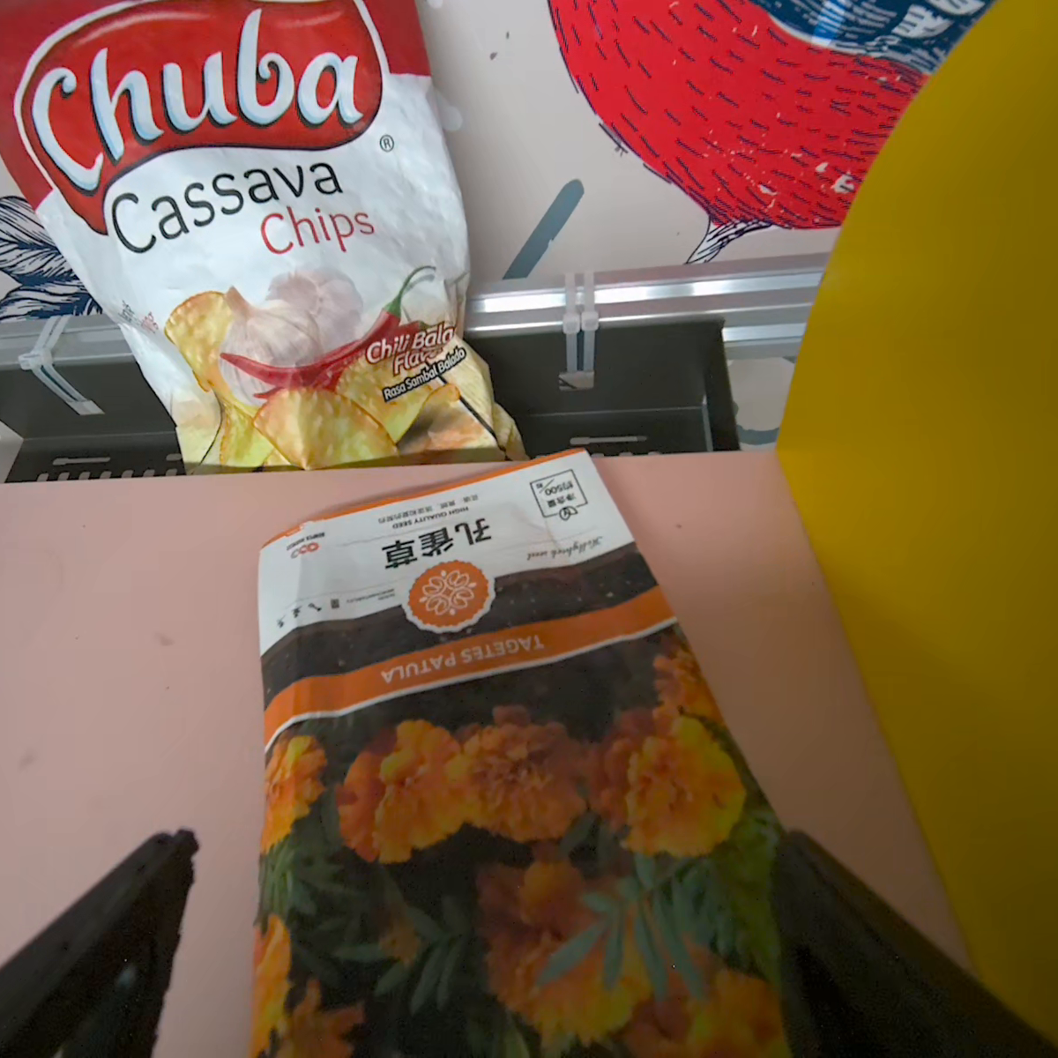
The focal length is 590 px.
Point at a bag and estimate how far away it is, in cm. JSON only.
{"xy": [519, 839], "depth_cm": 12.0}
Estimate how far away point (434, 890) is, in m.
0.115
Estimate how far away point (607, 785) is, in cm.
12.6
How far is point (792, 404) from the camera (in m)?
0.180
